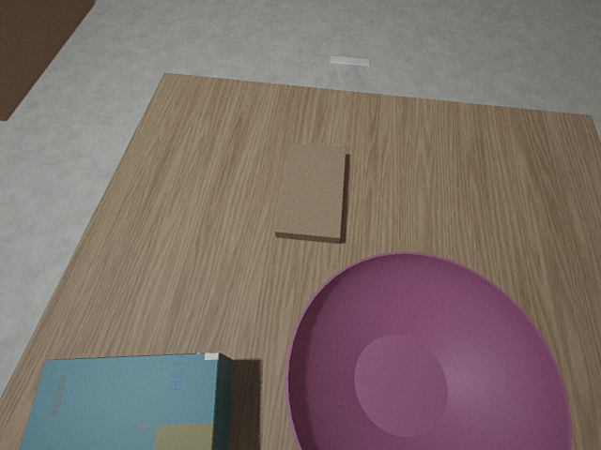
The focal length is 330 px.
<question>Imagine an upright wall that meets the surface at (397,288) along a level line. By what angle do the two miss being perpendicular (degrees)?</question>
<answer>45 deg</answer>
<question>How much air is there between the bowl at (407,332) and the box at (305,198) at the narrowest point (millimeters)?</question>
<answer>63 mm</answer>
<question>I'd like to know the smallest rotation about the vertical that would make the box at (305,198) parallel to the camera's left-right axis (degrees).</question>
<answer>84 deg</answer>
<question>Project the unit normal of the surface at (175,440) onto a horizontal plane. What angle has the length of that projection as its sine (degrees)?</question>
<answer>0 deg</answer>
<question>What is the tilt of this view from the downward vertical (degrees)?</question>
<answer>27 deg</answer>
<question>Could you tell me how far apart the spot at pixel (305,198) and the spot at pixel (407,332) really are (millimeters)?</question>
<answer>176 mm</answer>
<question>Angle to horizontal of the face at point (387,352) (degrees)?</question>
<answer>0 deg</answer>
